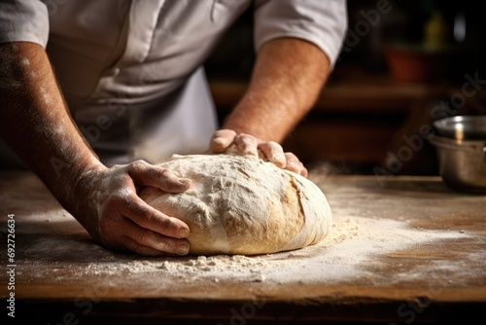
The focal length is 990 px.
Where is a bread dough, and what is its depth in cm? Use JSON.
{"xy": [243, 205], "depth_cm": 149.6}
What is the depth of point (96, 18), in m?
1.869
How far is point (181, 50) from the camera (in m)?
2.002
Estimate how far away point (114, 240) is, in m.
1.485
